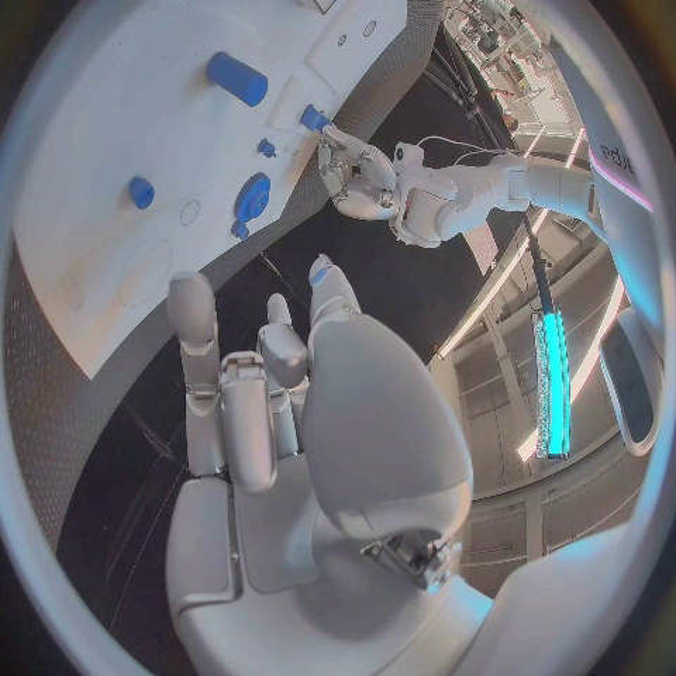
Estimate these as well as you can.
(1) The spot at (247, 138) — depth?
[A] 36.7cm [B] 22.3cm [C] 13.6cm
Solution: [C]
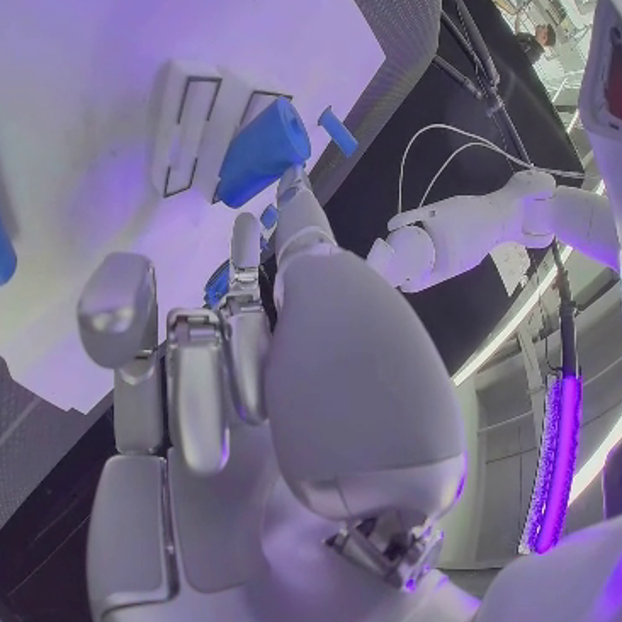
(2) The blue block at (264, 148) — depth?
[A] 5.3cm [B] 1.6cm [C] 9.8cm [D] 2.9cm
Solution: [C]
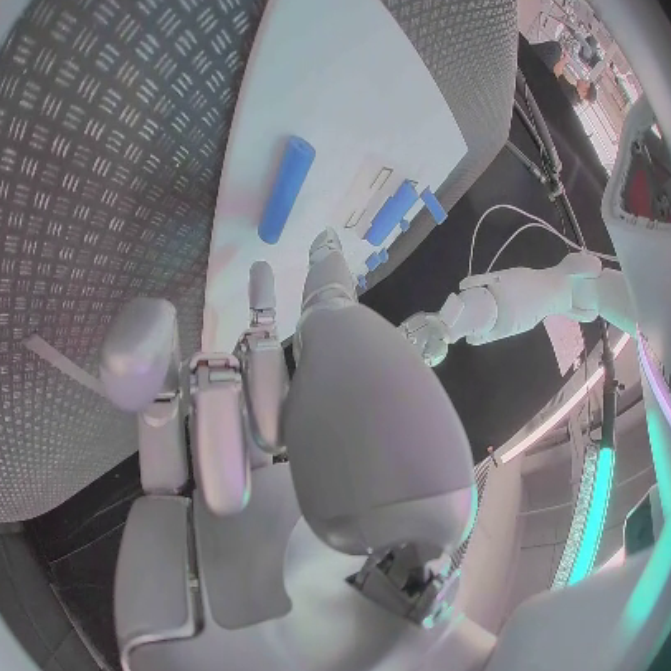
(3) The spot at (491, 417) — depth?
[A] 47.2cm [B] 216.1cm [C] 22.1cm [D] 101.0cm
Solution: [D]
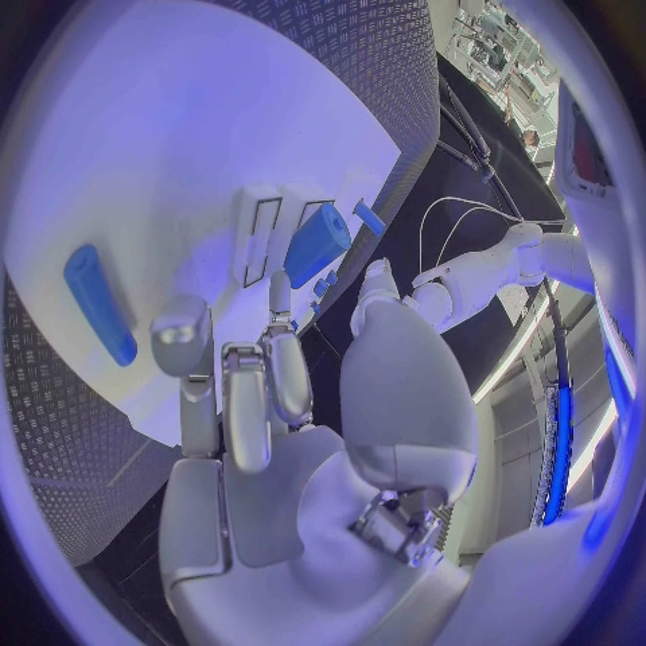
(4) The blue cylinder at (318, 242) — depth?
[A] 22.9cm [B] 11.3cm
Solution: [B]
